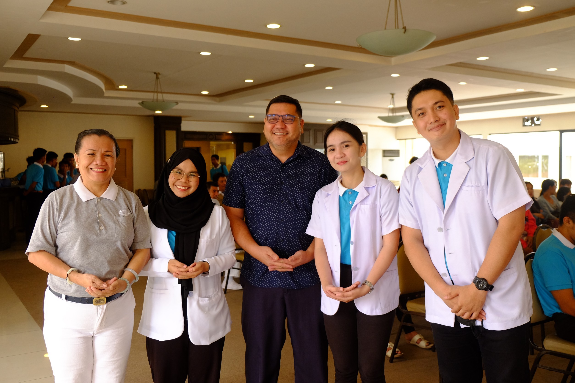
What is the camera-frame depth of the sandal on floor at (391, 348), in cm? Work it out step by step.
Edge pixels: (385, 353), (403, 353)
True size across the line of sight ≈ 13.8 cm
Size in the image = 403 - 385 = 18 px
Focal length ≈ 460 px
Distance = focal length × true size / size in the image = 460 × 13.8 / 18 = 352.7 cm
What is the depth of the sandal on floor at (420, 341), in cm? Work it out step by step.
Edge pixels: (412, 338), (433, 346)
True size across the line of sight ≈ 19.2 cm
Size in the image = √((433 - 412)² + (346 - 338)²) = 22 px
Distance = focal length × true size / size in the image = 460 × 19.2 / 22 = 401.5 cm
